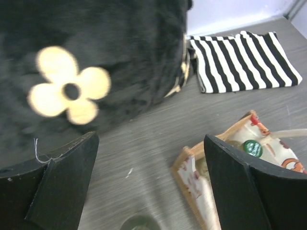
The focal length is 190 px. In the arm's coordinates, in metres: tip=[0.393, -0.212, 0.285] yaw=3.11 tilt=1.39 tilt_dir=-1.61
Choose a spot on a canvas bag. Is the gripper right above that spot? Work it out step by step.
Canvas bag: at (185, 160)
Where the gripper would land: (145, 187)
Gap right in the image ≈ 0.059 m
Gap up in the image ≈ 0.022 m
Image right, in the arm's axes = (cos(yaw), sin(yaw)) = (cos(3.11), sin(3.11)) = (-1.000, 0.032)
Image up, in the arm's axes = (-sin(yaw), cos(yaw)) = (-0.032, -1.000)
Move = gap right × image right + gap up × image up = 0.059 × (-1.000, 0.032) + 0.022 × (-0.032, -1.000) = (-0.060, -0.020) m
Goal = tip + move = (0.393, -0.212) + (-0.060, -0.020) = (0.333, -0.232) m
Length of the move = √((-0.060)² + (-0.020)²) = 0.063 m
Lined up (within 0.02 m)? 0.063 ≥ 0.02, so no
